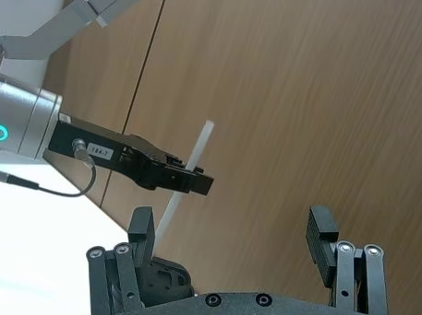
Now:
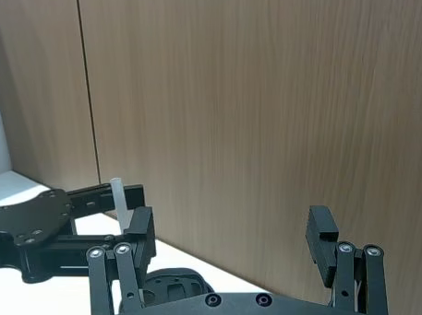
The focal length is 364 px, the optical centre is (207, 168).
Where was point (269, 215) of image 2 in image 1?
[255, 252]
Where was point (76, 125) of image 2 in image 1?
[110, 126]
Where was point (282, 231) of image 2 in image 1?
[261, 269]
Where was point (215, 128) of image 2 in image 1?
[236, 166]
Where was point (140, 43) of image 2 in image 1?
[199, 79]
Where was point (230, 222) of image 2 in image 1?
[219, 249]
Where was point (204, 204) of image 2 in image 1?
[201, 227]
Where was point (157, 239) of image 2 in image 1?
hidden
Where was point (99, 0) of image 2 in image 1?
[177, 35]
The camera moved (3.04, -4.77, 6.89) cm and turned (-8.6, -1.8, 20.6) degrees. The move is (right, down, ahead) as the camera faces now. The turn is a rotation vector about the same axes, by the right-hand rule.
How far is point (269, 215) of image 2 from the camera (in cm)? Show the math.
Same point in image 1: (255, 252)
Lens distortion: small
Without the rotation = (255, 252) rotated by (8.6, 1.8, -20.6) degrees = (282, 174)
Shift in y = 174 − 215 = -41 px
Pixels from centre = 174 − 168 = 6 px
Depth = (focal length × move down − pixels from centre × move ahead) ÷ shift = (364 × (-4.77) − 6 × 6.89) ÷ (-41) = (-1736.28 − 41.34) ÷ (-41) = -1777.62 ÷ (-41) = 43.4 cm
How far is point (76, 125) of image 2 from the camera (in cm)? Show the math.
Same point in image 1: (110, 126)
Lens distortion: small
Without the rotation = (110, 126) rotated by (8.6, 1.8, -20.6) degrees = (102, 107)
Shift in x = 102 − 76 = 26 px
Pixels from centre = 102 − 207 = -105 px
Depth = (focal length × move right − pixels from centre × move ahead) ÷ shift = (364 × 3.04 − (-105) × 6.89) ÷ 26 = (1106.56 − (-723.45)) ÷ 26 = 1830.01 ÷ 26 = 70.4 cm
